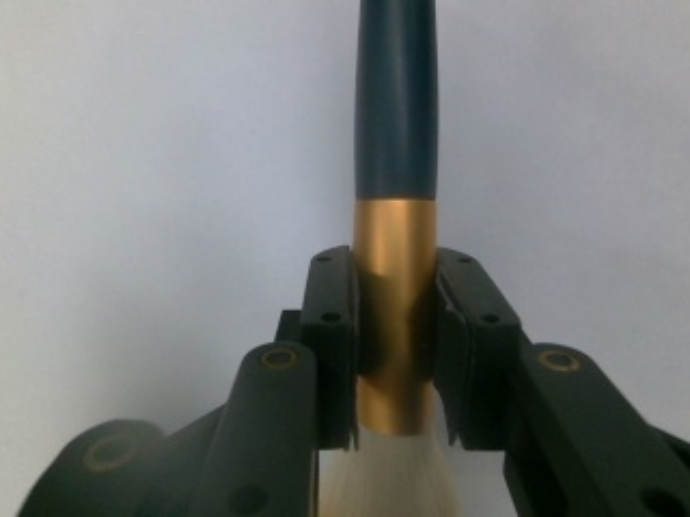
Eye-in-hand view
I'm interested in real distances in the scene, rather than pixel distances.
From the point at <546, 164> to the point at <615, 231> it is three centimetres.
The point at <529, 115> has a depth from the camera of fourteen centimetres.
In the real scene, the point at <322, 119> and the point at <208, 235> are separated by five centimetres, point to point.
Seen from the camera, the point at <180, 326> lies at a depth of fifteen centimetres.
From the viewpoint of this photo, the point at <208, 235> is fifteen centimetres away.
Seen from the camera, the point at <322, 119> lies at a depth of fifteen centimetres.
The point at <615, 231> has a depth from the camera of thirteen centimetres.
